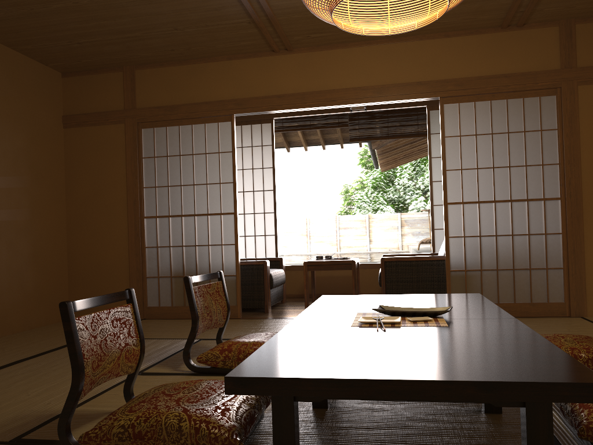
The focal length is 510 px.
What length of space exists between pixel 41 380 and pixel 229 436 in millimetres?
1706

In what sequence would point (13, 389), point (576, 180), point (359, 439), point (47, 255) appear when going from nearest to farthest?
point (359, 439) < point (13, 389) < point (576, 180) < point (47, 255)

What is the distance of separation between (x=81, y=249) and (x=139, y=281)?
71cm

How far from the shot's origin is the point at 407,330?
205 centimetres

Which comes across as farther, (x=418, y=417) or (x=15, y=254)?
(x=15, y=254)

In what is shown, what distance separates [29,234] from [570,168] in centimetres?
477

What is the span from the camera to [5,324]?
14.3 feet

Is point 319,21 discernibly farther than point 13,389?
Yes

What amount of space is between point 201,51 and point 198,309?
280 cm

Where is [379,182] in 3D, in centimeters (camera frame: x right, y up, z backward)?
(274, 165, -1692)

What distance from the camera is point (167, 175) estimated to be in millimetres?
8880

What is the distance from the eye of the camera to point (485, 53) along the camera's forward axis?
4.45 metres

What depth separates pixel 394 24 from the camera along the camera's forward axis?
254 centimetres

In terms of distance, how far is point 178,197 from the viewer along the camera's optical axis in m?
8.81

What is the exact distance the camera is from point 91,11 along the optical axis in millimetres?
3875

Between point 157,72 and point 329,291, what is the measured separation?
126 inches

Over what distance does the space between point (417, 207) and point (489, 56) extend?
1183 cm

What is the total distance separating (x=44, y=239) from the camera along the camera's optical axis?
4.88 meters

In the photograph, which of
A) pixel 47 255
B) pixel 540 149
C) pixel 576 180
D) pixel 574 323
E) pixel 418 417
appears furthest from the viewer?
pixel 540 149

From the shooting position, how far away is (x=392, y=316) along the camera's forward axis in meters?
2.40

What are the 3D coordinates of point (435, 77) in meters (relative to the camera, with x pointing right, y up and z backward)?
(1.22, 1.36, -4.53)

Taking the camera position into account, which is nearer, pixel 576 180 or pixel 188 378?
pixel 188 378

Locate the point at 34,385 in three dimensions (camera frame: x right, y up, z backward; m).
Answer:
(-1.41, -0.82, -2.76)
